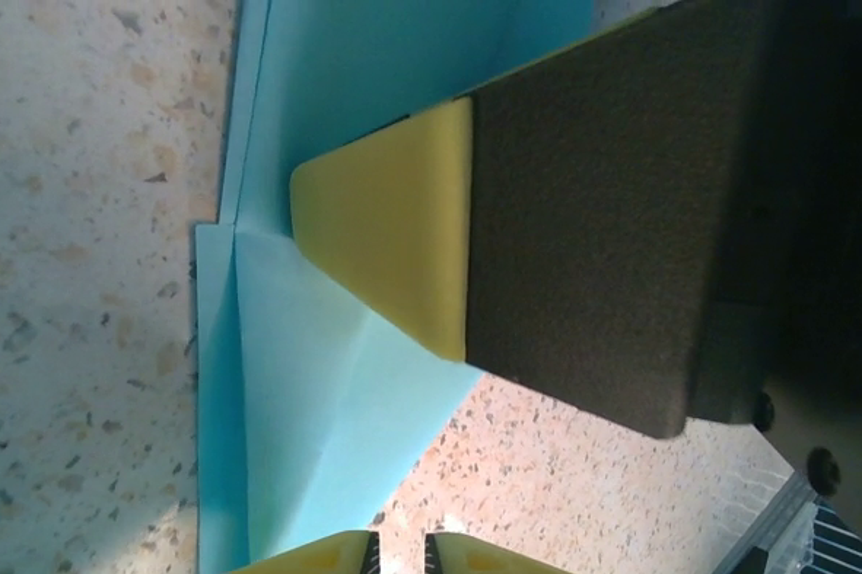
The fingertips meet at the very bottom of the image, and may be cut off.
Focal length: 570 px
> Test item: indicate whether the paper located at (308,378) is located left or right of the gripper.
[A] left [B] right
A
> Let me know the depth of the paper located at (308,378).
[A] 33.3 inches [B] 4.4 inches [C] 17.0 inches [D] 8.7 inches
B
